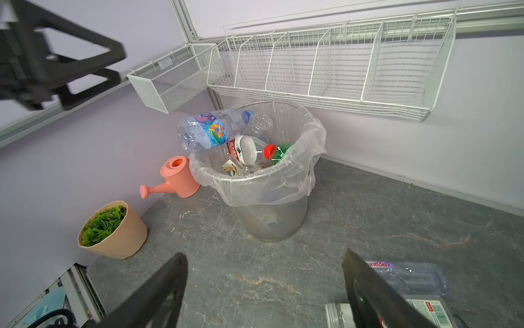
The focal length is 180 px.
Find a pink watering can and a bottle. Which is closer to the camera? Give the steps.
Pink watering can: at (181, 183), depth ≈ 65.4 cm
Bottle: at (210, 129), depth ≈ 39.0 cm
Depths: 39.0 < 65.4
Closer: bottle
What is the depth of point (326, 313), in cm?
38.6
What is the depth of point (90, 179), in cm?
57.5
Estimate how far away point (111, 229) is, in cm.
52.6
